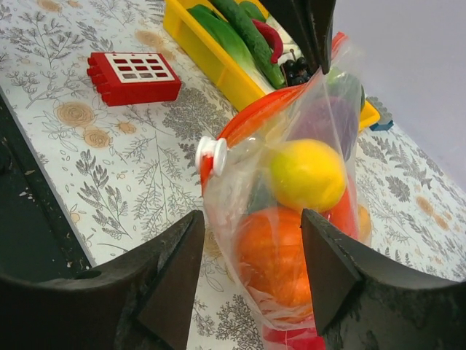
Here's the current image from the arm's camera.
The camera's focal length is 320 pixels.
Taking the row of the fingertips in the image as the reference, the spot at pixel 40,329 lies below it.
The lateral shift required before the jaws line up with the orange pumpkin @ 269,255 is 10mm right.
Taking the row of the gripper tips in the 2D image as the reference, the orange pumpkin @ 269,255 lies below it.
